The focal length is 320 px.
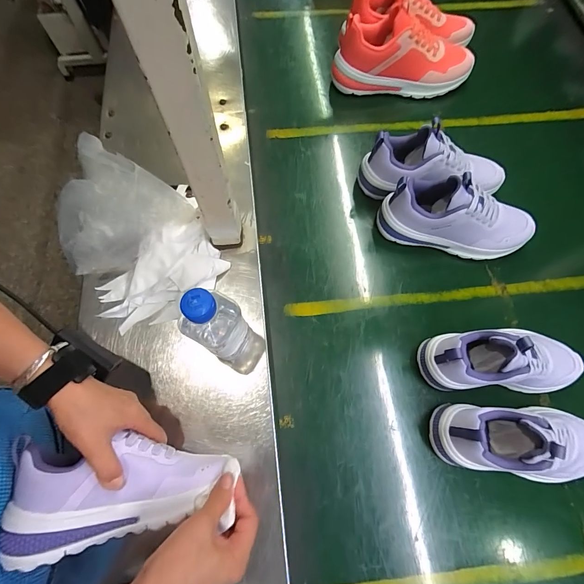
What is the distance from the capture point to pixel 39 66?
4.825 feet

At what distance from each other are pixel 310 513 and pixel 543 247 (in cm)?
81.5

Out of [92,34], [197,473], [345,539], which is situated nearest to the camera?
[197,473]

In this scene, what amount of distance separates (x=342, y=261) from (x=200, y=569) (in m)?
0.411

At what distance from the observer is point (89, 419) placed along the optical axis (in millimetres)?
295

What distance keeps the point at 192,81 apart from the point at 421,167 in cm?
37.3

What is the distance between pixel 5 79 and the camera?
151.5cm

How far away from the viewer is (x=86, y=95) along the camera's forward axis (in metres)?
1.527

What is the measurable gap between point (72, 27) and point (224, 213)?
1531 millimetres

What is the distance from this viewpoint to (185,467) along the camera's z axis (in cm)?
34.0

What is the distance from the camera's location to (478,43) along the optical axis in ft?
3.290

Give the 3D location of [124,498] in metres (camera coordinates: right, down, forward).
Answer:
(-0.162, 0.198, 0.315)

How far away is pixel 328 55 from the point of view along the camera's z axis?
68.0cm

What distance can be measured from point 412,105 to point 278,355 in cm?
57.6

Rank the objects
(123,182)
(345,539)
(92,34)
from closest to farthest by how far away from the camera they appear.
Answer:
(345,539) → (123,182) → (92,34)

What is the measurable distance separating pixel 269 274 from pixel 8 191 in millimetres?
1336

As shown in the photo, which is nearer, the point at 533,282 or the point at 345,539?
the point at 345,539

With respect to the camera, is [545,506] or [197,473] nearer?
[197,473]

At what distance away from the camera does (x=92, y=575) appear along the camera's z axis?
404mm

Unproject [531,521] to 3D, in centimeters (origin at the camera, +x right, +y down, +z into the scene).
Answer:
(29.8, 28.5, 41.4)

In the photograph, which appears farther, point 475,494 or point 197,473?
point 475,494

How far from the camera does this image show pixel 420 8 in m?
0.600

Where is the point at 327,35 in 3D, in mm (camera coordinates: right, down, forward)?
(77, -552, 685)
